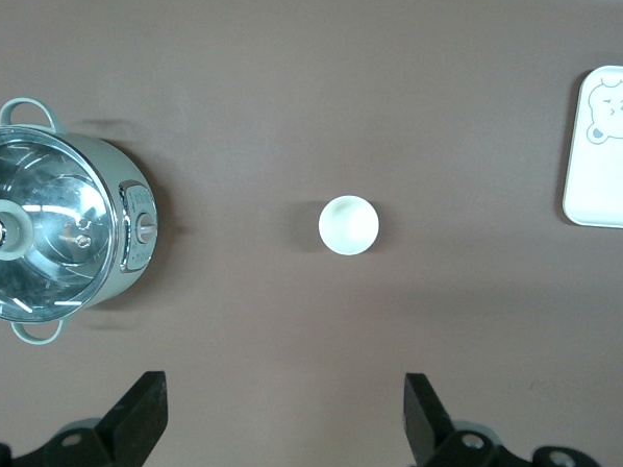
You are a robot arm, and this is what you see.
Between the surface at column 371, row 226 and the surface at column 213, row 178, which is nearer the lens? the surface at column 371, row 226
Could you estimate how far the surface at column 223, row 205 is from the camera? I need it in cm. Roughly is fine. 61 cm
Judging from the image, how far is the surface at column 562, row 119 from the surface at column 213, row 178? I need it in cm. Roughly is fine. 51 cm
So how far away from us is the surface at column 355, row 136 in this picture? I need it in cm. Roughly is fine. 59 cm
